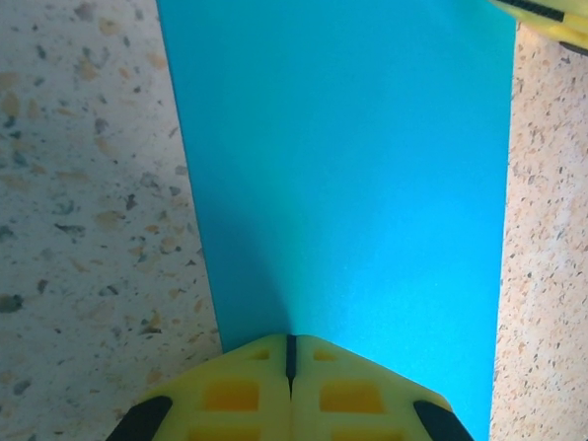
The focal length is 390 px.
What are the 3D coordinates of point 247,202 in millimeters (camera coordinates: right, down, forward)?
(-10, -4, 79)

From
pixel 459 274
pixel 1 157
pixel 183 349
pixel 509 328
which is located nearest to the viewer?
pixel 1 157

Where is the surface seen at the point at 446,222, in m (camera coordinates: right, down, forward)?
(0.044, 0.001, 0.112)

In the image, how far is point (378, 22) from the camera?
82mm

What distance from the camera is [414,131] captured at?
96mm

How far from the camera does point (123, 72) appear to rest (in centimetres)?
6.1

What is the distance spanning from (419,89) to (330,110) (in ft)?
0.088

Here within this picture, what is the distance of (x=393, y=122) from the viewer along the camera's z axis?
9.2 centimetres

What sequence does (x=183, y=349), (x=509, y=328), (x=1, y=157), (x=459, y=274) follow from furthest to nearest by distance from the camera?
(x=509, y=328), (x=459, y=274), (x=183, y=349), (x=1, y=157)

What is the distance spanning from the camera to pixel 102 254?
0.068 metres

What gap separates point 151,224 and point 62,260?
0.016 m

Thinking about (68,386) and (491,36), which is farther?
(491,36)

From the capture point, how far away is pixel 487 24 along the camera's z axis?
0.324 ft

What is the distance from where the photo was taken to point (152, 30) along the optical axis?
62 millimetres

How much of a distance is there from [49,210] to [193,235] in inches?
0.98

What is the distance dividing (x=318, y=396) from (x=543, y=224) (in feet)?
0.394

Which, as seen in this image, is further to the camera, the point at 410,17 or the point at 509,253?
the point at 509,253

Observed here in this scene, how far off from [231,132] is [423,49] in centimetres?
5.2

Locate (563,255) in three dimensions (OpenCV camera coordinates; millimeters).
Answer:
(110, 14, 158)

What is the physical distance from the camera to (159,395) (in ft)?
0.211

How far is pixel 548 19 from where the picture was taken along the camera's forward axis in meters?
0.094

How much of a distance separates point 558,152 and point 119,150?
0.464ft

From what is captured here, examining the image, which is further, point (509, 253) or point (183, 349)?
point (509, 253)
